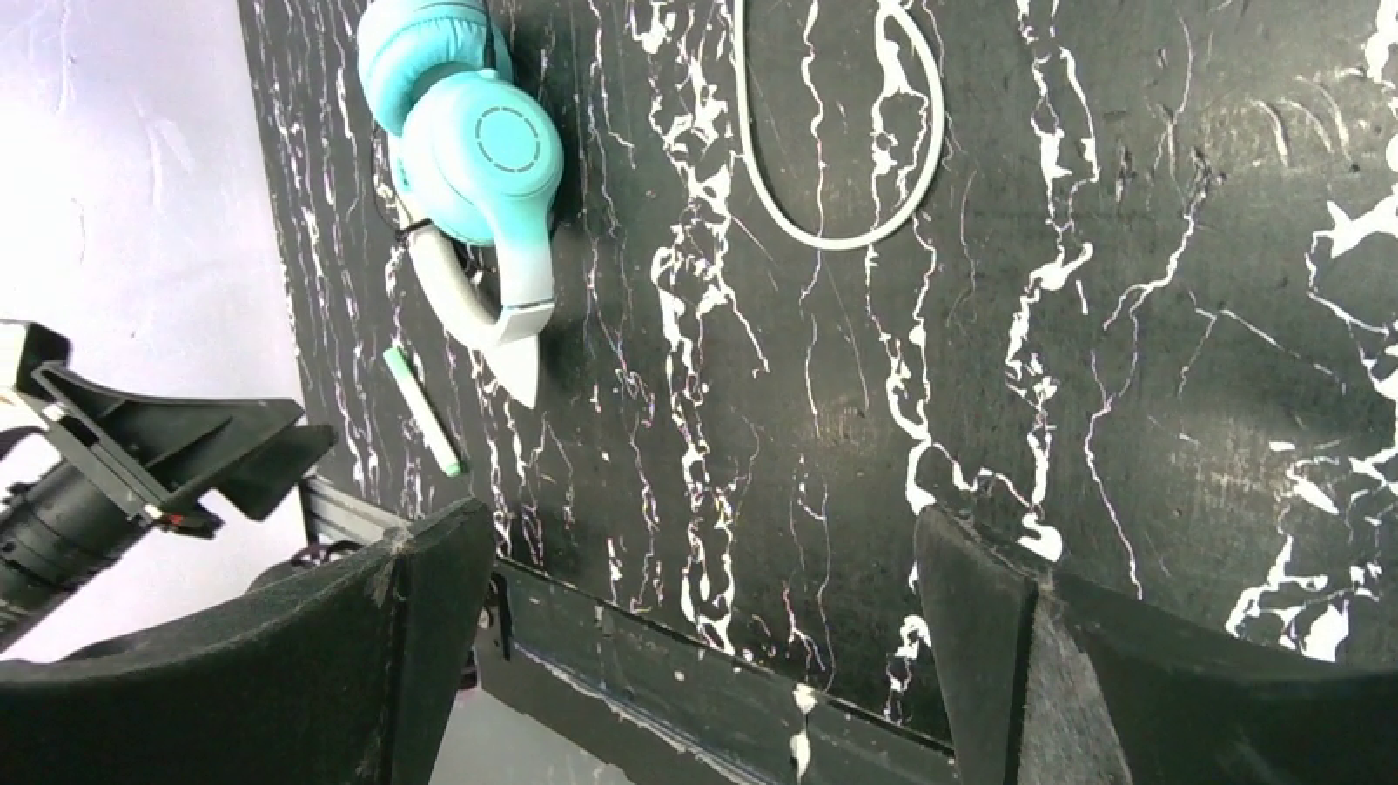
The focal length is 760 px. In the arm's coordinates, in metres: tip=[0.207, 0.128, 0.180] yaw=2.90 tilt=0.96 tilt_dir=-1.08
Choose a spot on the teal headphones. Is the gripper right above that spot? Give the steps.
Teal headphones: pixel (474, 138)
Spot straight below the gripper: (1039, 398)
Error right in the image ≈ -0.266 m
Error up in the image ≈ 0.109 m
Image right, in the arm's axes = (cos(yaw), sin(yaw)) = (cos(2.90), sin(2.90)) = (-0.971, 0.239)
Image up, in the arm's axes = (-sin(yaw), cos(yaw)) = (-0.239, -0.971)
Move = error right × image right + error up × image up = -0.266 × (-0.971, 0.239) + 0.109 × (-0.239, -0.971) = (0.232, -0.169) m
Goal = tip + move = (0.207, 0.128) + (0.232, -0.169) = (0.439, -0.041) m
Length of the move = √(0.232² + (-0.169)²) = 0.287 m
Lined up (within 0.02 m)? 0.287 ≥ 0.02, so no
